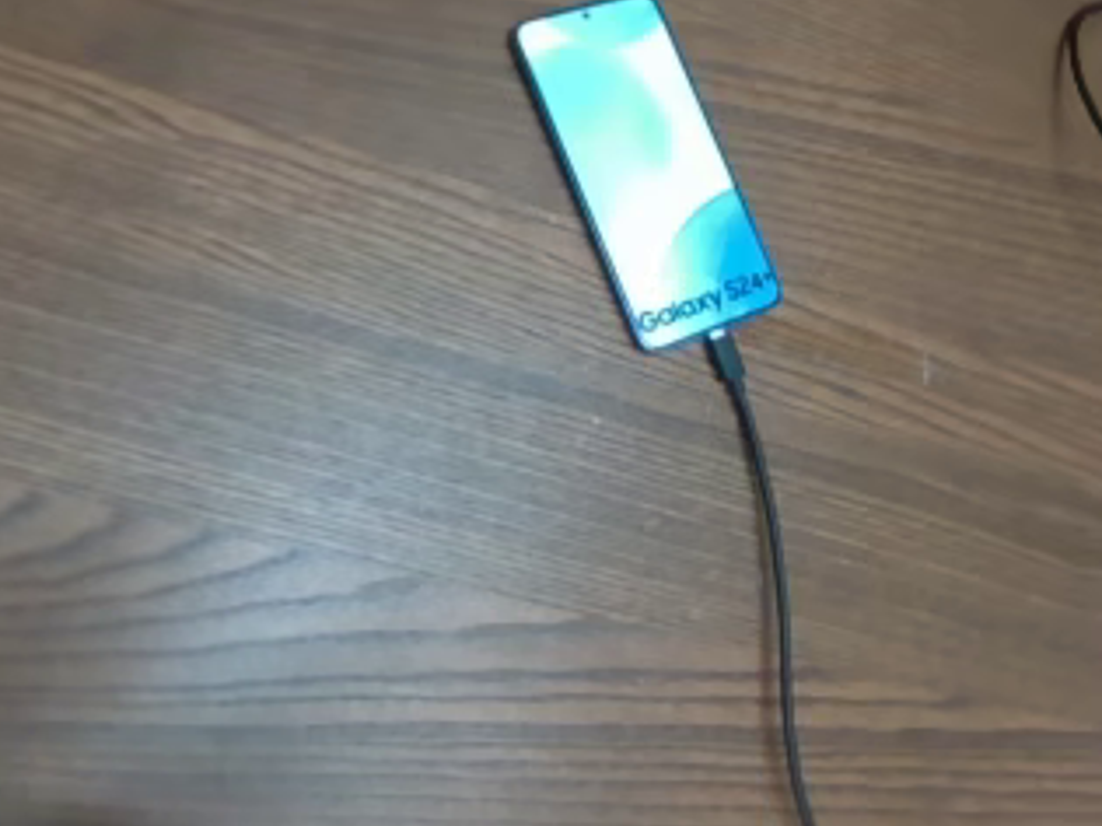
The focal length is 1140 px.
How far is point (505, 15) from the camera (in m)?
0.506
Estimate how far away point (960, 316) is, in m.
0.547
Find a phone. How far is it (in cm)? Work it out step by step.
Location: (596, 50)
Opposite edges: (579, 7), (713, 326)
Size in pixels = sqrt((713 - 579)^2 + (326 - 7)^2) = 346 px
True size: about 15.5 cm
Depth = focal length * true size / size in pixels = 1140 * 15.5 / 346 = 51.1 cm
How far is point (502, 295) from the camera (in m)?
0.476
